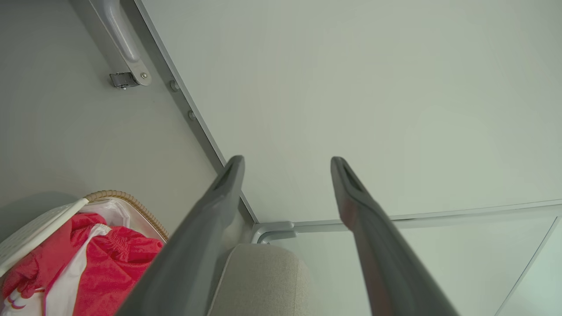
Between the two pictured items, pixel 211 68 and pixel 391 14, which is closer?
pixel 391 14

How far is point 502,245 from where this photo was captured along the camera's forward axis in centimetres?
77.9

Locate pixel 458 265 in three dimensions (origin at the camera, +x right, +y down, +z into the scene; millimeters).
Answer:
(766, 512, 891)

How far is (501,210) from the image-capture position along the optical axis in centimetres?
67.2

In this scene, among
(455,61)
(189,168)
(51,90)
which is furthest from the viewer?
(189,168)

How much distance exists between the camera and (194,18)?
1.718 ft

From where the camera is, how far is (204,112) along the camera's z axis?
2.229 ft

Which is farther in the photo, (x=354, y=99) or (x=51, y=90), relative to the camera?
(x=354, y=99)

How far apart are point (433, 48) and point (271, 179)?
2.011 ft

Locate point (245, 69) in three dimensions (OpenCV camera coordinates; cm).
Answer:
(-10.1, -21.8, 58.1)

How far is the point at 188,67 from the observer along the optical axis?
601 millimetres

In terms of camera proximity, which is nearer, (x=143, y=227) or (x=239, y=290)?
(x=143, y=227)

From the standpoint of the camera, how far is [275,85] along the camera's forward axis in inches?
23.42

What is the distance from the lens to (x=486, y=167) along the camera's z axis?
614 mm

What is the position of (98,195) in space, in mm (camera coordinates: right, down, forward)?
(-277, 70, 308)

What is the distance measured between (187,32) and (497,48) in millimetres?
731

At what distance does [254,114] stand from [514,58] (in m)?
0.644

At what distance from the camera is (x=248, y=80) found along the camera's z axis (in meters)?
0.597

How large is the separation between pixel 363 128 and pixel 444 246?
2.122 ft

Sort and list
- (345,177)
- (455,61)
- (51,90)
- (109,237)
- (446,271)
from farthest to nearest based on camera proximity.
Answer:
(446,271), (455,61), (51,90), (109,237), (345,177)

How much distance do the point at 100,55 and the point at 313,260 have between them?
45.62 inches

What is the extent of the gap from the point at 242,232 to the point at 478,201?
2.993ft

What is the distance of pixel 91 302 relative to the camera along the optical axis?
27.6cm
